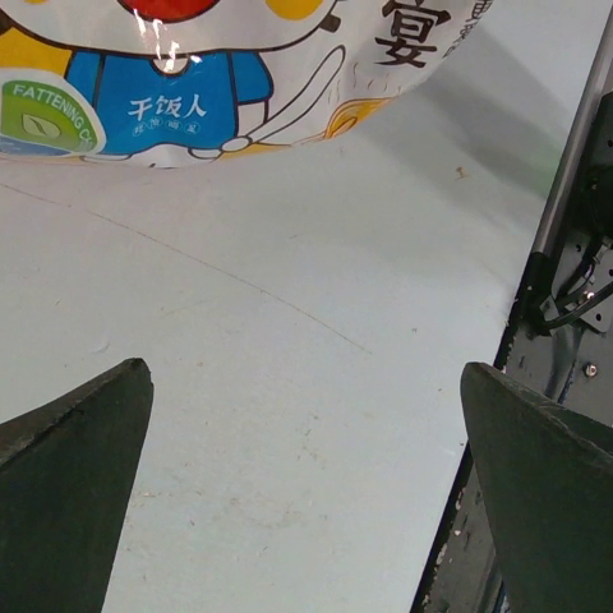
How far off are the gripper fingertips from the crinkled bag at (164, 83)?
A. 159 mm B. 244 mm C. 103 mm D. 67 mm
C

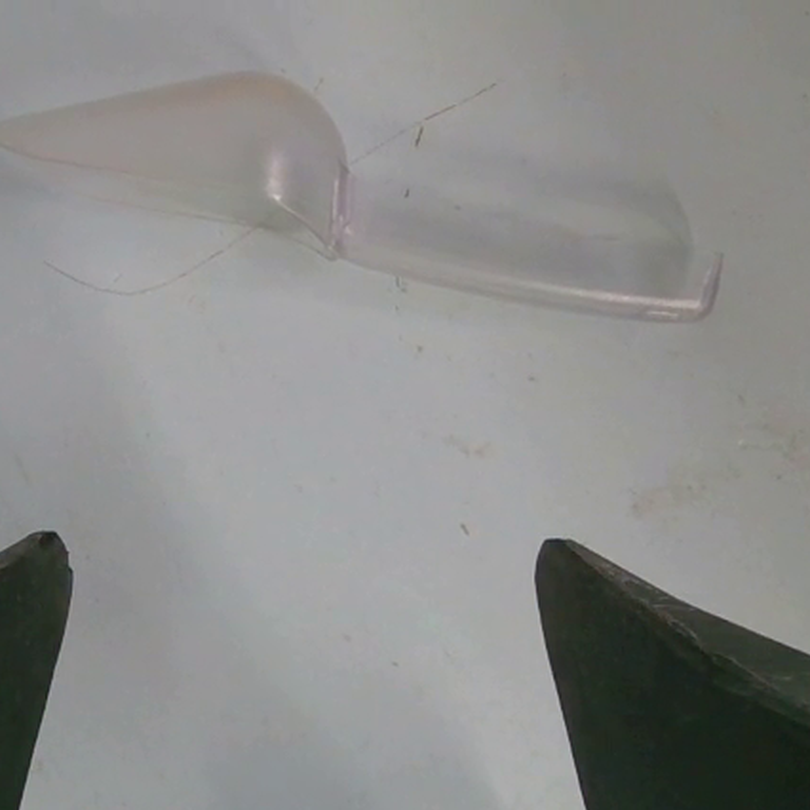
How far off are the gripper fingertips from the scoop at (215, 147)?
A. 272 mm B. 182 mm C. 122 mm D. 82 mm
B

